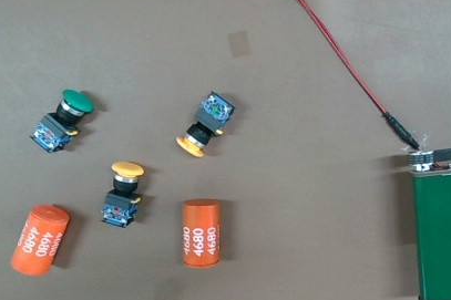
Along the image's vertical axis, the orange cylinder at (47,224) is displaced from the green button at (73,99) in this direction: down.
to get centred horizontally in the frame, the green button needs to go right.
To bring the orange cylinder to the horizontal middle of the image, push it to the right.
